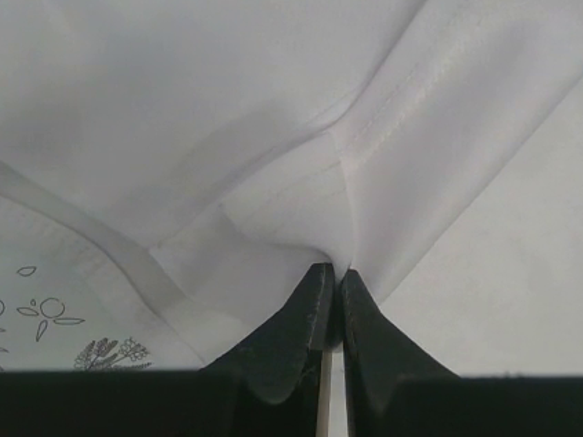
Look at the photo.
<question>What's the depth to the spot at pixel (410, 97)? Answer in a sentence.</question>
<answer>Along the camera's viewing axis, the spot at pixel (410, 97) is 6.8 inches out.</answer>
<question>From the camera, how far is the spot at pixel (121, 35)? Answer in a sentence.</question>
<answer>The range from the camera to the spot at pixel (121, 35) is 6.7 inches.</answer>
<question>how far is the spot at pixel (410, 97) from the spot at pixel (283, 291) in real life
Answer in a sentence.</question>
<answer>Going straight from the spot at pixel (283, 291) to the spot at pixel (410, 97) covers 3.1 inches.</answer>
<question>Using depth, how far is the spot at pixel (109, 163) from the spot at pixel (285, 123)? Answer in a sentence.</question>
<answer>The spot at pixel (109, 163) and the spot at pixel (285, 123) sit about 2.3 inches from each other.</answer>
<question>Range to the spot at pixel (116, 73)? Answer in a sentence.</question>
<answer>The spot at pixel (116, 73) is at a depth of 6.8 inches.</answer>
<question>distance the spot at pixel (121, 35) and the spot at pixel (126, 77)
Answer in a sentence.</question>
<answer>The real-world distance between the spot at pixel (121, 35) and the spot at pixel (126, 77) is approximately 0.5 inches.</answer>
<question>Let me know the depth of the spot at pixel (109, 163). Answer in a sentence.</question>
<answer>The camera depth at the spot at pixel (109, 163) is 7.2 inches.</answer>
